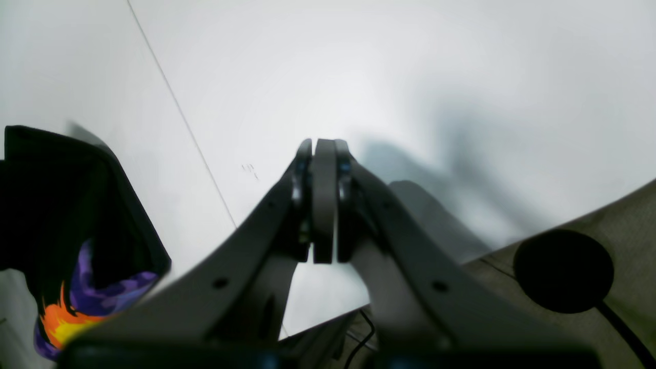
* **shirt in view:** true
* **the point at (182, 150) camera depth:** 23 centimeters
